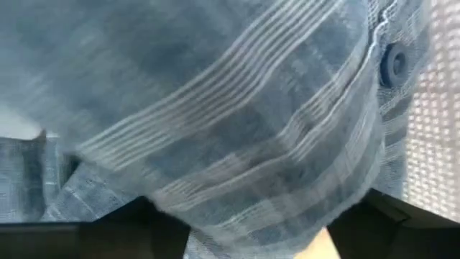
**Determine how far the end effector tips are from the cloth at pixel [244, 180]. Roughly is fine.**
5 cm

